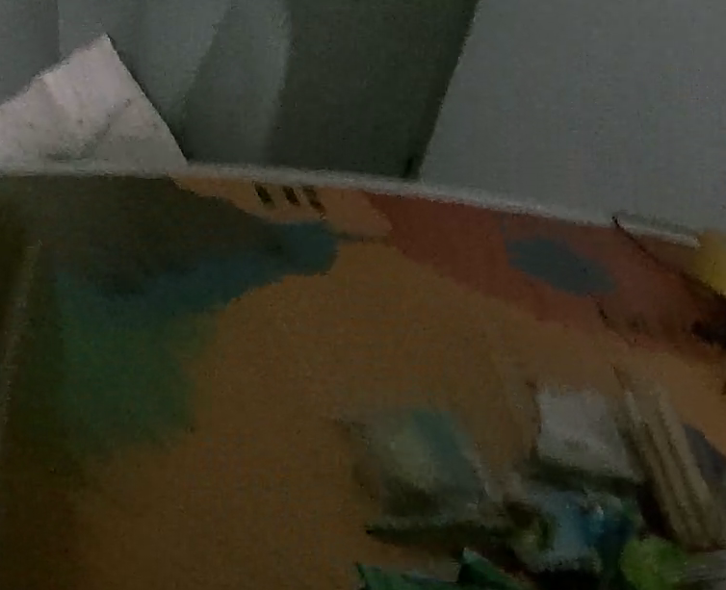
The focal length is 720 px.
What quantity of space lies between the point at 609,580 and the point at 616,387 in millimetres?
194

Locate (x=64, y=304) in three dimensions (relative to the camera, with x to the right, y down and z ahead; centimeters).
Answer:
(-15.9, -0.1, 35.9)

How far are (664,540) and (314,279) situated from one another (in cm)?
25.5

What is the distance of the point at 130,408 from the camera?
30.4 cm

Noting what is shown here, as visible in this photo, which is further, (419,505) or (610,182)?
(610,182)

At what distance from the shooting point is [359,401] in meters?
0.344

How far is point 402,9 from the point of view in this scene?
1.930 meters

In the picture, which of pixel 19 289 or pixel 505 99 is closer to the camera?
pixel 19 289

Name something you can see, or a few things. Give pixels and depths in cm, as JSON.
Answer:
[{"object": "orange table", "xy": [243, 411], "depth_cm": 31.8}]

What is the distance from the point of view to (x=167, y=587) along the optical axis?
8.95 inches

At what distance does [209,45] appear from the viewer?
103.0 centimetres

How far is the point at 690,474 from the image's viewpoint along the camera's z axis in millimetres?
286

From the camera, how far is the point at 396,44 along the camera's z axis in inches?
78.20

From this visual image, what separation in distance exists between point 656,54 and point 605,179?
0.930 feet

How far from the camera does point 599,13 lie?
1.444 meters

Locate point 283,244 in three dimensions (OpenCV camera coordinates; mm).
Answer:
(-52, -34, 469)

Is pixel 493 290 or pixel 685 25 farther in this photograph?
pixel 685 25

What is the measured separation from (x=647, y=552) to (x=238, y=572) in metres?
0.156
